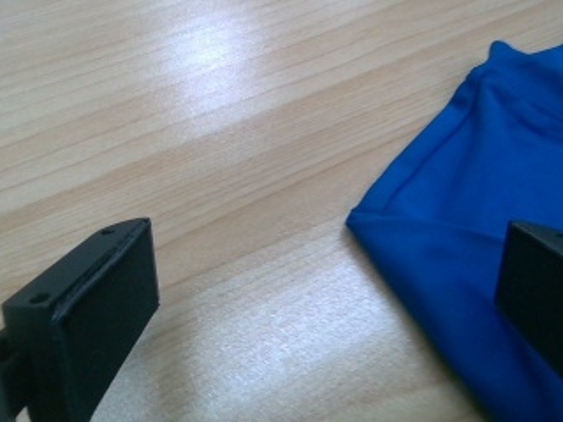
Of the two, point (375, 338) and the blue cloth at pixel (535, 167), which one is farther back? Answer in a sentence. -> Comparing point (375, 338) with the blue cloth at pixel (535, 167), the object at greater depth is the blue cloth at pixel (535, 167).
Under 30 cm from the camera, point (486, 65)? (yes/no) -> yes
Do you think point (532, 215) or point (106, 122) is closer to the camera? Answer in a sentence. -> Between point (532, 215) and point (106, 122), the one closer to the camera is point (532, 215).
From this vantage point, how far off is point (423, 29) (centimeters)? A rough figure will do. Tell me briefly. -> From the lens, point (423, 29) is about 18 cm away.
